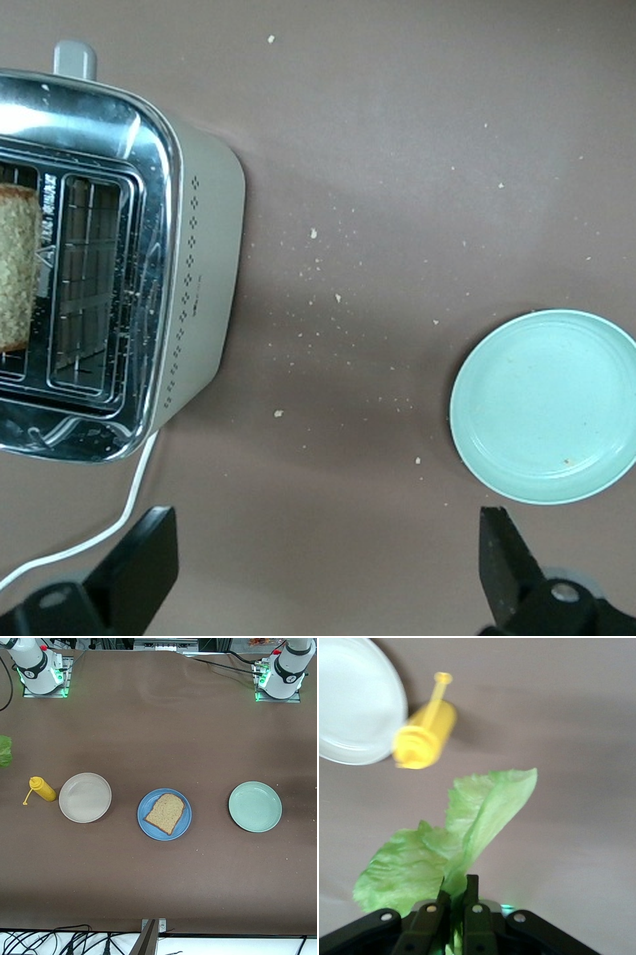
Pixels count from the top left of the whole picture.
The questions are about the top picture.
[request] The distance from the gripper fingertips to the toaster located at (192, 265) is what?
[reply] 9.7 inches
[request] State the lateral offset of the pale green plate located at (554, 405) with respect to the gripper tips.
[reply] 8.0 inches to the right
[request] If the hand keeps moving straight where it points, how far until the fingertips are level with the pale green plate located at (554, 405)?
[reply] 13.7 inches
